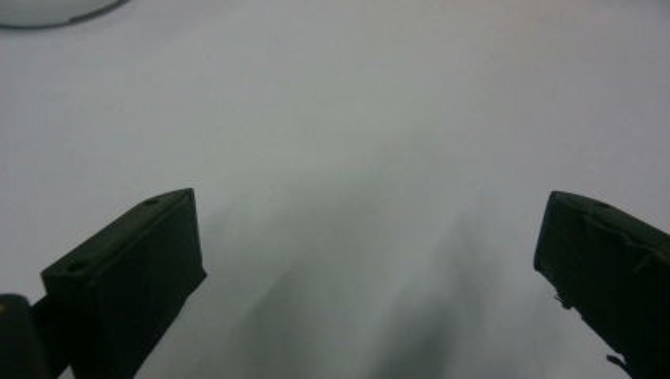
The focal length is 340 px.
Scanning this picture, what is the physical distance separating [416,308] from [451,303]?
1.3cm

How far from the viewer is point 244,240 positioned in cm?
13.2

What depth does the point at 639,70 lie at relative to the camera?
7.87 inches

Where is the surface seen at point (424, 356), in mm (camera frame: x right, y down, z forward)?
(30, 55, 114)

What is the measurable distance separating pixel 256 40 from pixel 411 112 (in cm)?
10.0

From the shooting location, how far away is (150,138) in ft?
0.511

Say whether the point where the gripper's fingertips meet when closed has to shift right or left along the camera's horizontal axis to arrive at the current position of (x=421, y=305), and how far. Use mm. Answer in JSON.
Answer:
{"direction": "right", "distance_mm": 21}

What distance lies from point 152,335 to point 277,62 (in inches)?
6.08

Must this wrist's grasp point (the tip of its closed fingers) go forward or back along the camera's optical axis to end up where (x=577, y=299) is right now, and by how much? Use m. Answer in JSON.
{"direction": "back", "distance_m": 0.037}

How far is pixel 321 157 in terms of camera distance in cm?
15.5

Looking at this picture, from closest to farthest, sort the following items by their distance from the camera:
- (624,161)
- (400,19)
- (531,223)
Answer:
1. (531,223)
2. (624,161)
3. (400,19)

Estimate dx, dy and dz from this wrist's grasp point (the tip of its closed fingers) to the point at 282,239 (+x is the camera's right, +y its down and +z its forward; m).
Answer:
(-0.030, 0.012, 0.020)

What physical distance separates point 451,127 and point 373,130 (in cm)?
3.9

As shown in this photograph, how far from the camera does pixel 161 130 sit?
0.158 meters

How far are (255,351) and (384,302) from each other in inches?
1.85

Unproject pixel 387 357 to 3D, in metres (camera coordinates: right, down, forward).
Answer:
(0.017, 0.056, 0.113)

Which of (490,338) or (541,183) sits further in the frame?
(541,183)

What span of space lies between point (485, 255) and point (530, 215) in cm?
3.0

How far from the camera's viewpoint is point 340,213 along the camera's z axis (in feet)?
0.460

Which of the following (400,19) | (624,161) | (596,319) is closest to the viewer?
(596,319)

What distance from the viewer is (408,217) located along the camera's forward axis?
5.57 inches

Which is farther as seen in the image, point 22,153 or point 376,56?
point 376,56

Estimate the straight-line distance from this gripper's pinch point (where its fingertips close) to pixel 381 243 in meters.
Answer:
0.027

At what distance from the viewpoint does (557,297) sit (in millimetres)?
125

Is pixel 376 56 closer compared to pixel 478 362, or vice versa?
pixel 478 362

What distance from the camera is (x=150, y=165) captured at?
5.82 inches

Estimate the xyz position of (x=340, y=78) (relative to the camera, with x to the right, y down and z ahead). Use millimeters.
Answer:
(3, -60, 184)
